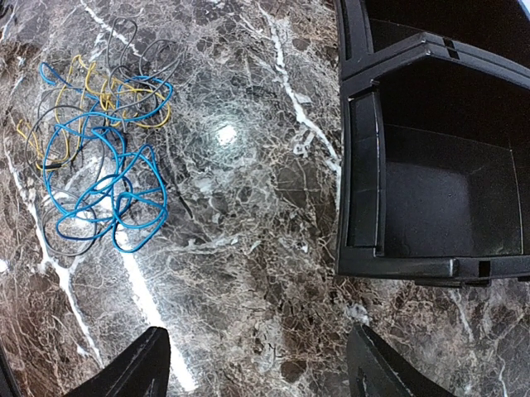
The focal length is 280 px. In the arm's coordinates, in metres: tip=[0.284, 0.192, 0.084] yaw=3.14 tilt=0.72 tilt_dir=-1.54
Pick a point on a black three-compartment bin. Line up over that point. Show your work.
Black three-compartment bin: pixel (435, 189)
Where the gripper would land: (262, 315)
Error right in the picture ≈ 0.124 m
Error up in the picture ≈ 0.077 m
Picture right, in the arm's axes = (cos(yaw), sin(yaw)) = (cos(3.14), sin(3.14)) = (-1.000, 0.002)
Picture up, in the arm's axes = (-sin(yaw), cos(yaw)) = (-0.002, -1.000)
Move = error right × picture right + error up × picture up = 0.124 × (-1.000, 0.002) + 0.077 × (-0.002, -1.000) = (-0.124, -0.077) m
Target = tip + move = (0.284, 0.192) + (-0.124, -0.077) = (0.160, 0.115) m
Distance to move = √((-0.124)² + (-0.077)²) = 0.146 m
Already lined up (within 0.02 m)? 0.146 ≥ 0.02, so no
